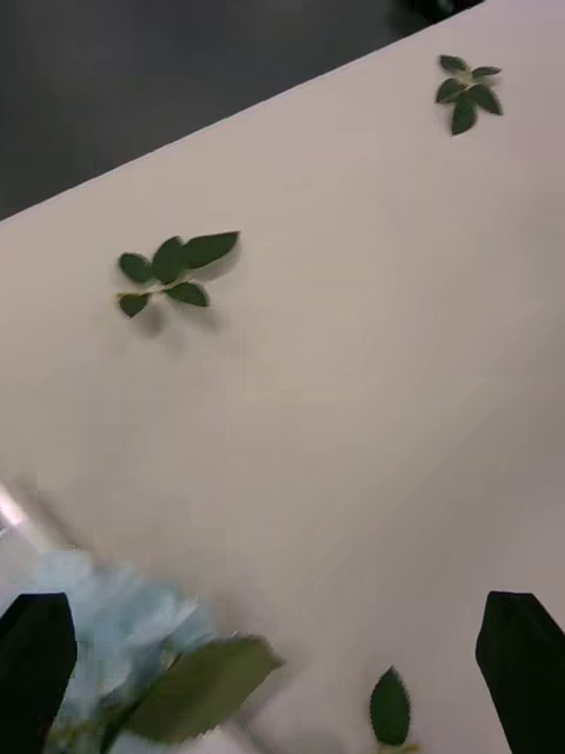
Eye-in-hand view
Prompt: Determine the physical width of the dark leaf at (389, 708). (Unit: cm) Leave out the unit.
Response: 3.0

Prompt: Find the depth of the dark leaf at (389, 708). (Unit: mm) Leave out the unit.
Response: 326

